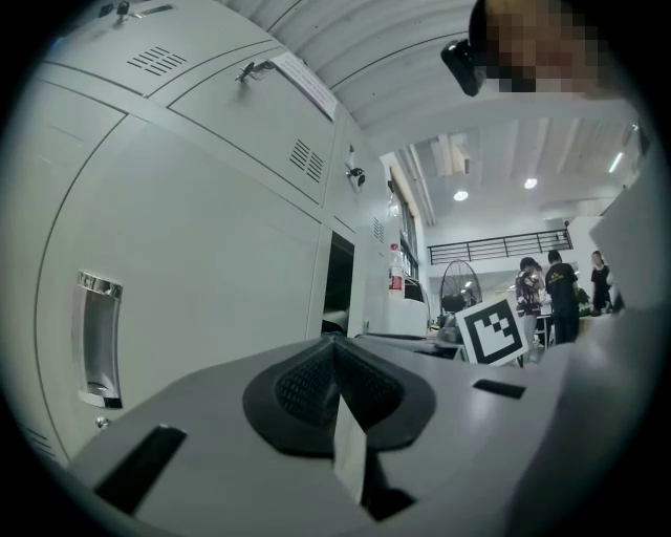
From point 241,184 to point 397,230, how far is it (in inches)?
25.63

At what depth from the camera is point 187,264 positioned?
108 mm

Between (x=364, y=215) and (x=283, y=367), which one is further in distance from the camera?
(x=364, y=215)

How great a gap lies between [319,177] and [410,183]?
4.981 metres

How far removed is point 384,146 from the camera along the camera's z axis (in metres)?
1.214

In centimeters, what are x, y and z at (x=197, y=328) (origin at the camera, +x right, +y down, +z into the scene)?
(-12.3, 5.8, 11.0)

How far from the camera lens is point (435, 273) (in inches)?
211.40

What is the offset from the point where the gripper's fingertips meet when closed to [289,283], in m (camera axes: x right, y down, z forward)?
(-0.066, -0.029, 0.090)

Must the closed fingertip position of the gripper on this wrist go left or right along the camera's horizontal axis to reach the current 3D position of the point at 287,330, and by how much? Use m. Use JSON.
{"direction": "left", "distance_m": 0.069}

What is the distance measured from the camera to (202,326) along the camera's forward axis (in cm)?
11.4

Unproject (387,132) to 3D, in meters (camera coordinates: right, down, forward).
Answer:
(0.453, -1.141, 1.090)

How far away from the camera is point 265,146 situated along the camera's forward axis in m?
0.163

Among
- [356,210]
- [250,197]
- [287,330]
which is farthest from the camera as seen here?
[356,210]

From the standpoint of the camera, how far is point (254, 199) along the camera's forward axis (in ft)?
0.522

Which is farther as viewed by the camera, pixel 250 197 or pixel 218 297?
pixel 250 197

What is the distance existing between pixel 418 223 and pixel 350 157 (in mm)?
6200

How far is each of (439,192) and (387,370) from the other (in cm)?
603.0

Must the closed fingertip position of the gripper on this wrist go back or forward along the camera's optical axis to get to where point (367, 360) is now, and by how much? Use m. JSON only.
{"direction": "back", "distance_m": 0.034}

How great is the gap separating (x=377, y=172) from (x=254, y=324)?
55.6 centimetres

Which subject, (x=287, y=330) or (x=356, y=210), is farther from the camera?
(x=356, y=210)

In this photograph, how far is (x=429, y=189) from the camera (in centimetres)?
440.7

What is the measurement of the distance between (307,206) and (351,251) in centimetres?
16.9

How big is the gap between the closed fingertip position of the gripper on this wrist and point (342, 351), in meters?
0.017

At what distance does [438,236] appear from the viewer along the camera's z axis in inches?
214.99

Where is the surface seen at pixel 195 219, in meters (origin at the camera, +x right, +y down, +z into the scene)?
(-0.125, -0.041, 0.112)

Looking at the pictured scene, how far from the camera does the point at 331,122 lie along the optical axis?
0.276 meters

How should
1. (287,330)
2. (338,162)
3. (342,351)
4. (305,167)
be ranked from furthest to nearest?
(338,162) > (305,167) > (287,330) > (342,351)
